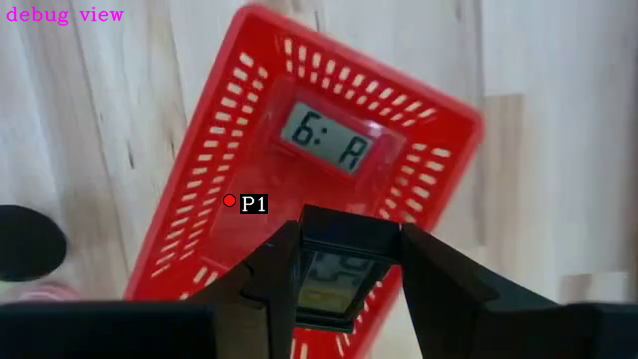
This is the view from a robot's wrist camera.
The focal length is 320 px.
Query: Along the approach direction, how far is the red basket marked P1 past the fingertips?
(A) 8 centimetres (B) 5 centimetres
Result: A
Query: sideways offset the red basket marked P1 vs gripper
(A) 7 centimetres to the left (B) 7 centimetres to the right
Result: A
